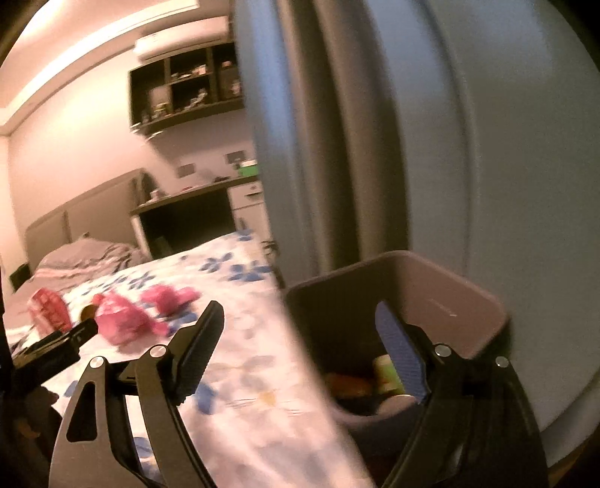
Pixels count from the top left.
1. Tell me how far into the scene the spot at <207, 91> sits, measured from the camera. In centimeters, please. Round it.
149 centimetres.
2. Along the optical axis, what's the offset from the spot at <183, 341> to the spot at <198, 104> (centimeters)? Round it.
142 centimetres.
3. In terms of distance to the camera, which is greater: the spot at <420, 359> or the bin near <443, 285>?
The bin near <443, 285>.
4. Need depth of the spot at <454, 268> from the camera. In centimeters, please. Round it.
27 centimetres.
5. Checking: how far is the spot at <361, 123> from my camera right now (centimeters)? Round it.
32 centimetres.
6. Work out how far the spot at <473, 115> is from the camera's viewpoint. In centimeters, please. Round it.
17 centimetres.
